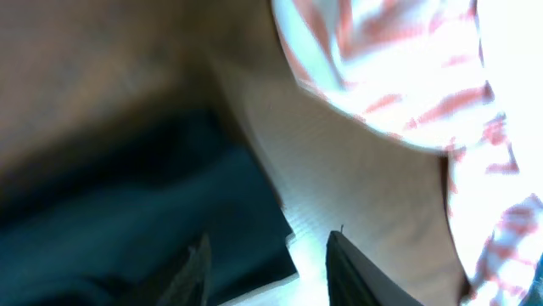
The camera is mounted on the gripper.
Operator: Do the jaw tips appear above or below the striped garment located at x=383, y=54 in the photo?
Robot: below
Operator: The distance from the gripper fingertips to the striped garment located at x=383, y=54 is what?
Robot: ~99 mm
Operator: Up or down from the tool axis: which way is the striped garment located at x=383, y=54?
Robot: up
